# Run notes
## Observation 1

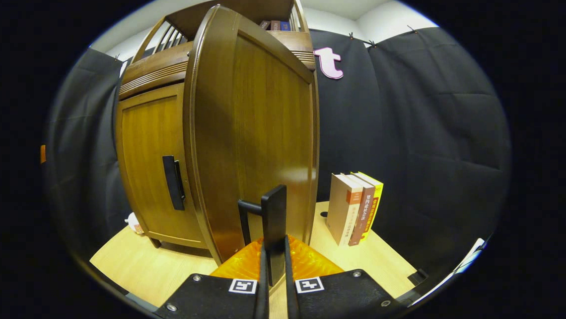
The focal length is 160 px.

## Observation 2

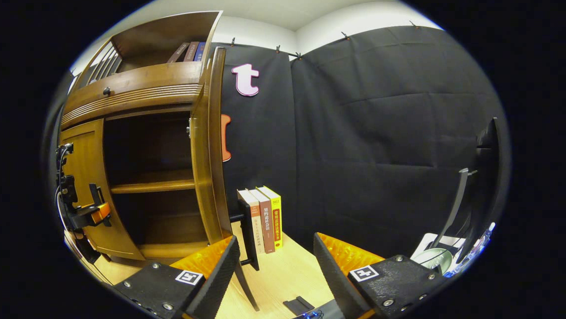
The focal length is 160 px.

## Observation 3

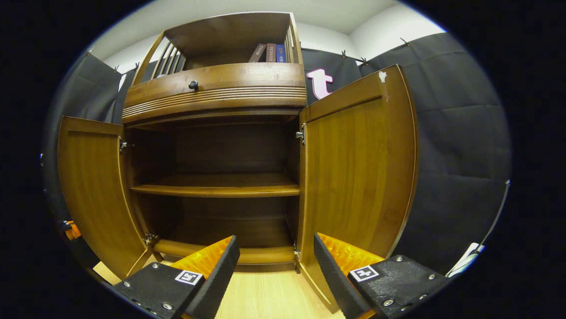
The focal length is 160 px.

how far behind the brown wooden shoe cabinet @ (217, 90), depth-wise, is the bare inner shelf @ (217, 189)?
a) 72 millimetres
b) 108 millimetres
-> a
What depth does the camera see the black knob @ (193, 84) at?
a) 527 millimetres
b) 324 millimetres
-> b
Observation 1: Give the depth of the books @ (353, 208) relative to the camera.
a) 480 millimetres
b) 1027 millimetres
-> a
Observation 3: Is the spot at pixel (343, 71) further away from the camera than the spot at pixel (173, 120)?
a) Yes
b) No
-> a
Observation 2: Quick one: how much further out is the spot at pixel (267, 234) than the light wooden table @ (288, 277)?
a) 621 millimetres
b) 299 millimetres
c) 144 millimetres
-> c
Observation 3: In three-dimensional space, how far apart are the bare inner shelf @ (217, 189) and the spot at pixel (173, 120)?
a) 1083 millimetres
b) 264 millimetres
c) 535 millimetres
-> b
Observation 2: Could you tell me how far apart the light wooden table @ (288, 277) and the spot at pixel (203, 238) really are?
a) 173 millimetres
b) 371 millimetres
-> b
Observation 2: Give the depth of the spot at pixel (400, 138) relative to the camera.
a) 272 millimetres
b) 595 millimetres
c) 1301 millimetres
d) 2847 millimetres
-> b
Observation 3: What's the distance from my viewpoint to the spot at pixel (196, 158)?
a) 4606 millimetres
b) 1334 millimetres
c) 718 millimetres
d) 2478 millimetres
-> c
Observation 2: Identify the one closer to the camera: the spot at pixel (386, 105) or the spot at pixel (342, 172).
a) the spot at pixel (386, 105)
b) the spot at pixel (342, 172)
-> a
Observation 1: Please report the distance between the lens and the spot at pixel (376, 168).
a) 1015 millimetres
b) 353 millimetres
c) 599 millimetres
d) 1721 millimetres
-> a
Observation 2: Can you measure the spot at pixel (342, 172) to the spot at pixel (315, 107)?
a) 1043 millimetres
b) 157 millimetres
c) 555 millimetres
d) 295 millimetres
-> c
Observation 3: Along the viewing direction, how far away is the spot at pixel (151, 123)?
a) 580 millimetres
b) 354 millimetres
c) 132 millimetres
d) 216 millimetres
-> b
